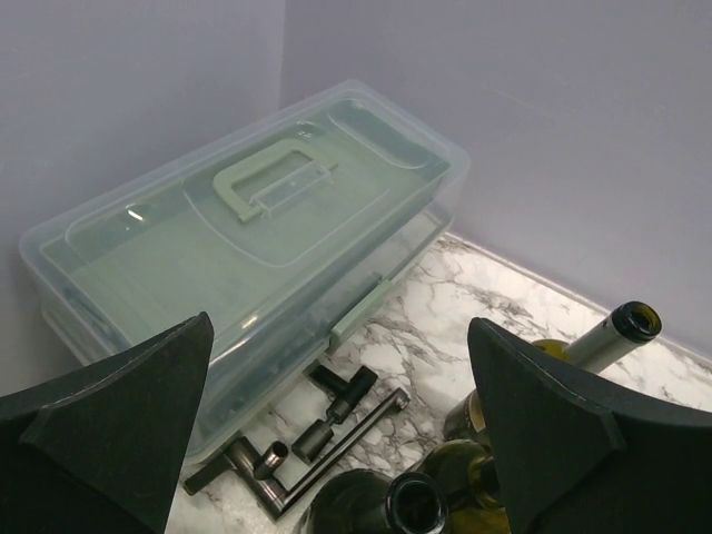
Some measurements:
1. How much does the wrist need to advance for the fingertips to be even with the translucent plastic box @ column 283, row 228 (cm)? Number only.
19.0
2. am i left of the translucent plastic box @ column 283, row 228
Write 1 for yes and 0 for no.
0
